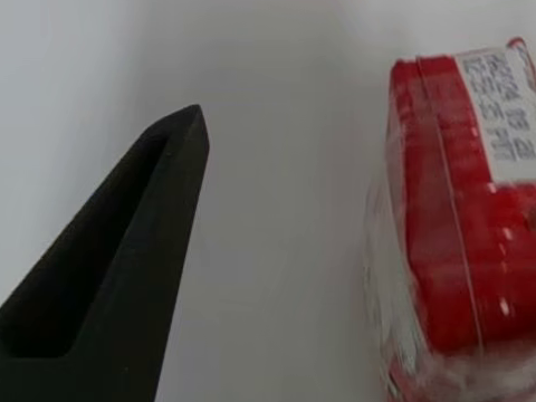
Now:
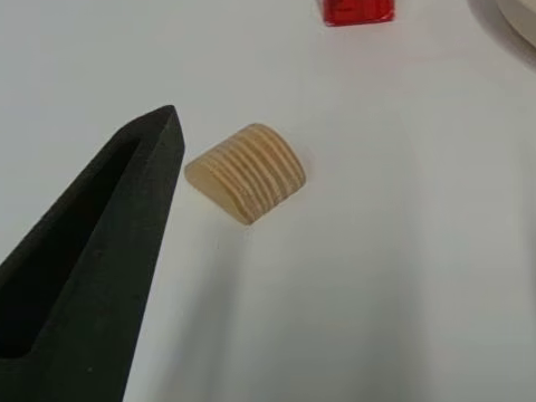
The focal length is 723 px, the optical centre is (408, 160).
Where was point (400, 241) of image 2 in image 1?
out of view
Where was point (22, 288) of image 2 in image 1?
on the gripper
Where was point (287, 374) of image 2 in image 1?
out of view
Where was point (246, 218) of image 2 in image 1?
out of view
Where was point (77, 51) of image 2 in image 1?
out of view
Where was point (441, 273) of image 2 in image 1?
out of view
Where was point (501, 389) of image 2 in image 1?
out of view
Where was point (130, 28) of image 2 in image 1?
out of view
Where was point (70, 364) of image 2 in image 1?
on the gripper
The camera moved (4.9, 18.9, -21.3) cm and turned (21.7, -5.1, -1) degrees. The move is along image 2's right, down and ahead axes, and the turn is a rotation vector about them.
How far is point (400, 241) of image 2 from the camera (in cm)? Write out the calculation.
Same point in image 1: out of view, so can't triangulate
Estimated depth ~ 24.6 cm
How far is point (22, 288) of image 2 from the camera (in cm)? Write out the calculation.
Same point in image 1: it moves with the camera, so can't triangulate
Estimated depth ~ 8.3 cm
